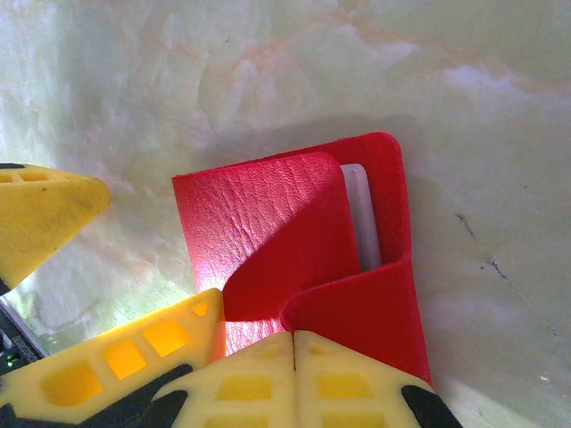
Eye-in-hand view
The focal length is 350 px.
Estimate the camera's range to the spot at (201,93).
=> Roughly 12.4 centimetres.
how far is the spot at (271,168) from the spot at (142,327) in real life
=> Roughly 5.5 centimetres.
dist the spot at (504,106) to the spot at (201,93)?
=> Roughly 9.5 centimetres.
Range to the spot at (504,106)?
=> Roughly 7.3 centimetres.
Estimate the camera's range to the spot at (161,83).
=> Roughly 13.5 centimetres.
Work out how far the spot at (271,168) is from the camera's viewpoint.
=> Roughly 9.5 centimetres.
